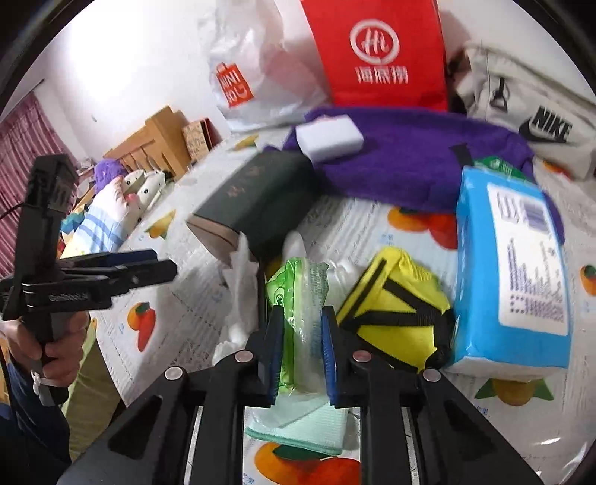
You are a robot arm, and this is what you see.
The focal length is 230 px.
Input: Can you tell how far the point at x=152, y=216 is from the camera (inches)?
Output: Approx. 14.6 in
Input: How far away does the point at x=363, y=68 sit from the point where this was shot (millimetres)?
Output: Approx. 299 mm
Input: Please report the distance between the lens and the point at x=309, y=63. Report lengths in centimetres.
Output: Approx. 35.9 cm
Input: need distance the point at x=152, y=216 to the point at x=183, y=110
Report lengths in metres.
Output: Approx. 0.660 m
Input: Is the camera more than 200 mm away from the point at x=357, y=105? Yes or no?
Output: Yes
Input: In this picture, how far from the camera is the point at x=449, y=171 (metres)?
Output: Approx. 0.230 m
